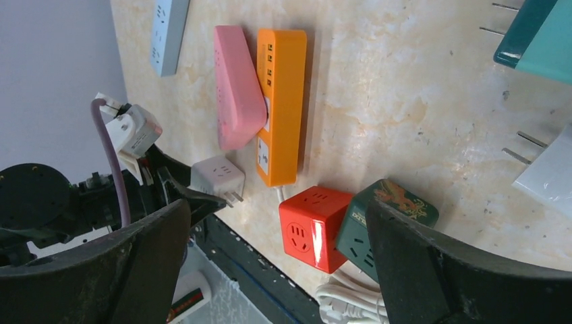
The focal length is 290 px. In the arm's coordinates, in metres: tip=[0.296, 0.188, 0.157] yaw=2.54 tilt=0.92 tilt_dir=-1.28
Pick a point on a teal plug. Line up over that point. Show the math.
Teal plug: at (539, 34)
Where the gripper would land: (401, 148)
Error right in the picture ≈ 0.075 m
Error up in the picture ≈ 0.083 m
Picture right, in the arm's axes = (cos(yaw), sin(yaw)) = (cos(2.54), sin(2.54)) = (-0.824, 0.566)
Picture up, in the arm's axes = (-sin(yaw), cos(yaw)) = (-0.566, -0.824)
Move = error right × picture right + error up × picture up = 0.075 × (-0.824, 0.566) + 0.083 × (-0.566, -0.824) = (-0.109, -0.026) m
Goal = tip + move = (0.296, 0.188) + (-0.109, -0.026) = (0.187, 0.162) m
Distance to move = √((-0.109)² + (-0.026)²) = 0.112 m
Lined up before moving (within 0.02 m)? 0.112 ≥ 0.02, so no
